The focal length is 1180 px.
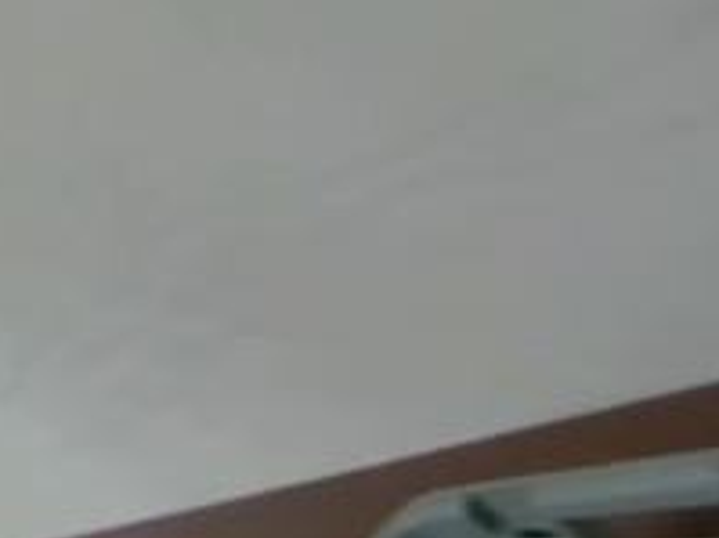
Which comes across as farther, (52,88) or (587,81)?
(52,88)

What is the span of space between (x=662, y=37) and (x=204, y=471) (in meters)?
0.447

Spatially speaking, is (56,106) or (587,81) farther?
(56,106)

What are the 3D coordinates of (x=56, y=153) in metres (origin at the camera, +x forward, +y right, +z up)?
(0.529, -0.140, 0.053)

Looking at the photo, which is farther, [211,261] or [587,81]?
[211,261]

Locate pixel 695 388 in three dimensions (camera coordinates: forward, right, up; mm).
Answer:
(483, 133, -48)

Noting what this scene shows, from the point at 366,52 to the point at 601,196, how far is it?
0.320ft

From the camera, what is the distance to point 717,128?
383 mm

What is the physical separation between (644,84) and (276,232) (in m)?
0.186

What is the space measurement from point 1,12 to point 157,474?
37.1cm

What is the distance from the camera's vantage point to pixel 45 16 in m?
0.462

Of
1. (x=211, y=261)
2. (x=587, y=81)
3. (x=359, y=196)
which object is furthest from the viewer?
(x=211, y=261)

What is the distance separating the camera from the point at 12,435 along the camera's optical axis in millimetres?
803

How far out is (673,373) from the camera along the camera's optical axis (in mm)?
483

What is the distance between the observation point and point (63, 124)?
0.511 metres

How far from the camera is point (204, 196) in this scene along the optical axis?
1.677 feet

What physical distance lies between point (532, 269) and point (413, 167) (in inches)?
2.50

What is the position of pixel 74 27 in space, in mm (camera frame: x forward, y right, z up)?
(459, -114, 96)

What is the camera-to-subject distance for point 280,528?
0.663 metres

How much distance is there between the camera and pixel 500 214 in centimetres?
45.1

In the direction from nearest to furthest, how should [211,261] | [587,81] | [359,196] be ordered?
[587,81]
[359,196]
[211,261]

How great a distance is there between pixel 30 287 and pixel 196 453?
15.2cm

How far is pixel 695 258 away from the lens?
430mm
